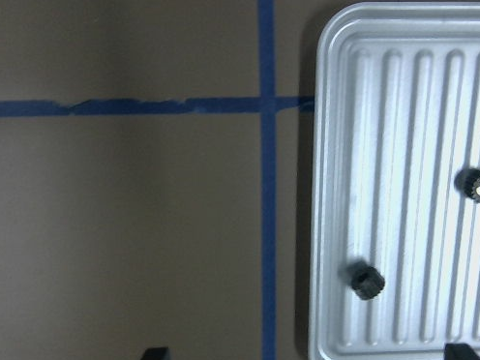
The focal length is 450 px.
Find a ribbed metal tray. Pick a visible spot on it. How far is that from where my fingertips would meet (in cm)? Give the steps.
Where the fingertips would meet: pixel (304, 355), depth ≈ 16.0 cm
Ribbed metal tray: pixel (434, 91), depth ≈ 29.0 cm
Ahead = object depth − fingertip depth = 29.0 − 16.0 = 13.0 cm
Right of the fingertips ≈ 9.3 cm
Down from the fingertips ≈ -12.3 cm
Straight-line distance = √(ahead² + right² + down²) = √(13.0² + 9.3² + (-12.3)²) = 20.2 cm
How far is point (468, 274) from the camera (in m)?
0.32
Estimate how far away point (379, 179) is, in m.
0.30
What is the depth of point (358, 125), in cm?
29.3
